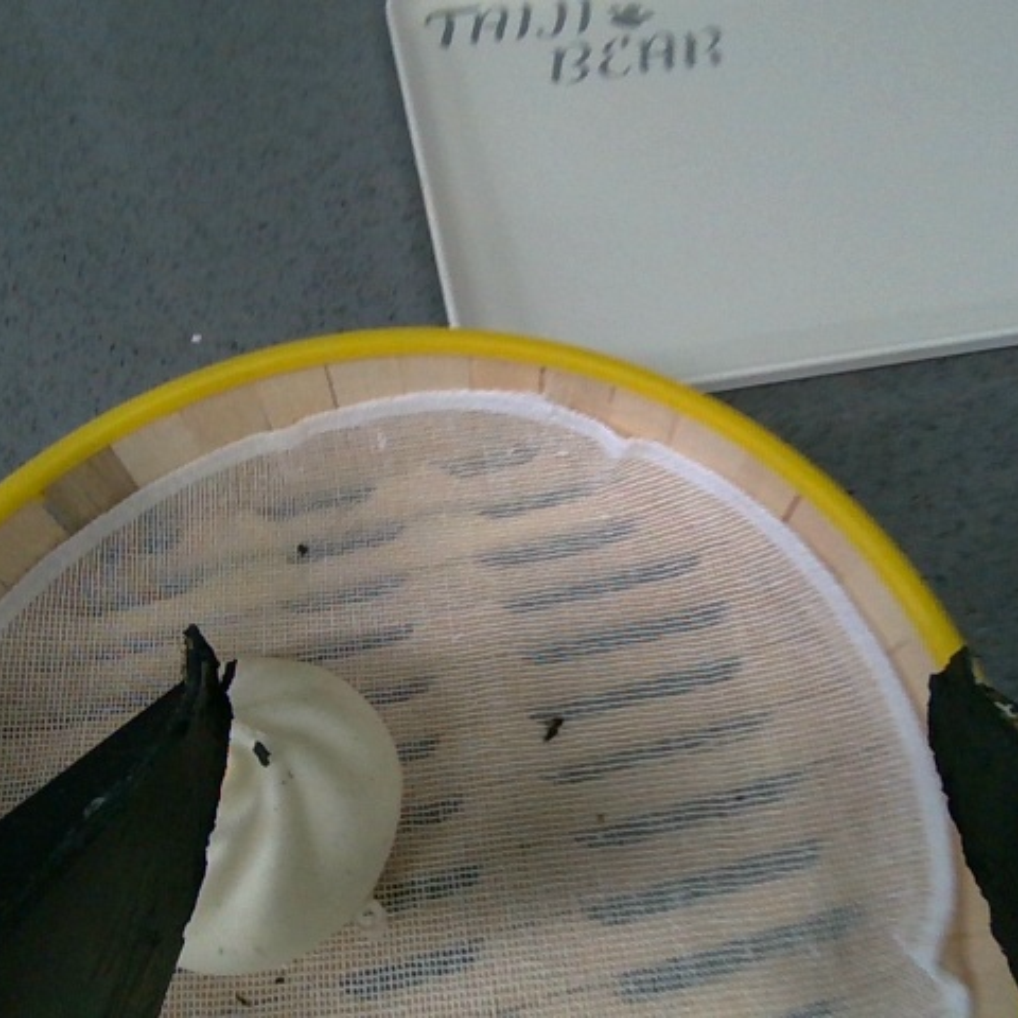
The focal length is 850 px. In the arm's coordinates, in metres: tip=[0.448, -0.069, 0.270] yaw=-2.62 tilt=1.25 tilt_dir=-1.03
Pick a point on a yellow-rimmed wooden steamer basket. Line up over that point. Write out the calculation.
Yellow-rimmed wooden steamer basket: at (618, 624)
Going straight down, the gripper lands at: (552, 923)
Gap right in the picture ≈ 0.019 m
Gap up in the picture ≈ 0.064 m
Picture right, in the arm's axes = (cos(yaw), sin(yaw)) = (cos(-2.62), sin(-2.62)) = (-0.867, -0.498)
Picture up, in the arm's axes = (-sin(yaw), cos(yaw)) = (0.498, -0.867)
Move = gap right × picture right + gap up × picture up = 0.019 × (-0.867, -0.498) + 0.064 × (0.498, -0.867) = (0.015, -0.065) m
New position = tip + move = (0.448, -0.069) + (0.015, -0.065) = (0.463, -0.134) m
Length of the move = √(0.015² + (-0.065)²) = 0.067 m
Already lined up (within 0.02 m)? 0.067 ≥ 0.02, so no
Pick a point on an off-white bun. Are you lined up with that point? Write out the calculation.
Off-white bun: at (304, 836)
Going straight down, the gripper lands at: (552, 923)
Gap right in the picture ≈ -0.044 m
Gap up in the picture ≈ 0.004 m
Picture right, in the arm's axes = (cos(yaw), sin(yaw)) = (cos(-2.62), sin(-2.62)) = (-0.867, -0.498)
Picture up, in the arm's axes = (-sin(yaw), cos(yaw)) = (0.498, -0.867)
Move = gap right × picture right + gap up × picture up = -0.044 × (-0.867, -0.498) + 0.004 × (0.498, -0.867) = (0.040, 0.018) m
New position = tip + move = (0.448, -0.069) + (0.040, 0.018) = (0.488, -0.051) m
Length of the move = √(0.040² + 0.018²) = 0.044 m
Lined up (within 0.02 m)? 0.044 ≥ 0.02, so no
